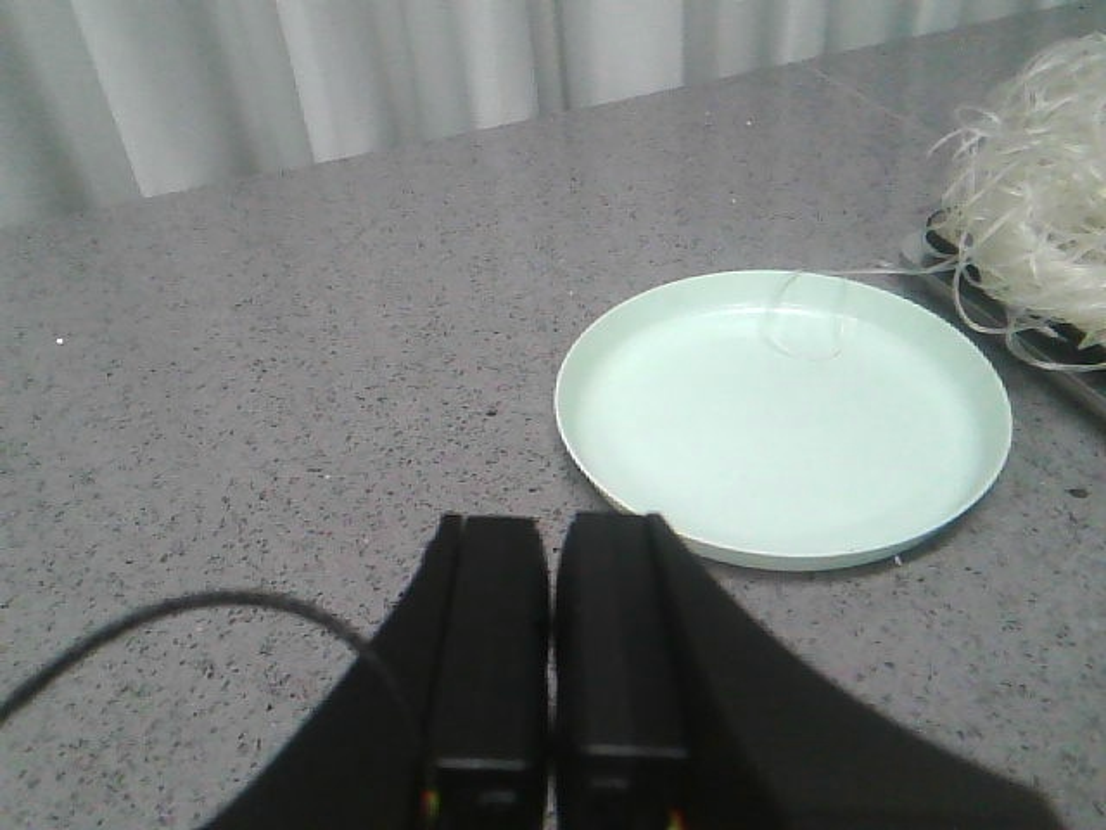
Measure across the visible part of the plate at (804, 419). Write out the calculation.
True span ≈ 17.7 cm
Edge pixels: (557, 421), (1010, 421)
Span in pixels = 1010 - 557 = 453 px
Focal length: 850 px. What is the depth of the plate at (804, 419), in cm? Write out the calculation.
Distance = focal length × true span / span in pixels = 850 × 17.7 / 453 = 33.2 cm
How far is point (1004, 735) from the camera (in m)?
0.257
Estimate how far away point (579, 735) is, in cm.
7.8
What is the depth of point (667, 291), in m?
0.425
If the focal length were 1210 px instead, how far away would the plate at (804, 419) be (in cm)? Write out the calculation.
Distance = focal length × true span / span in pixels = 1210 × 17.7 / 453 = 47.3 cm
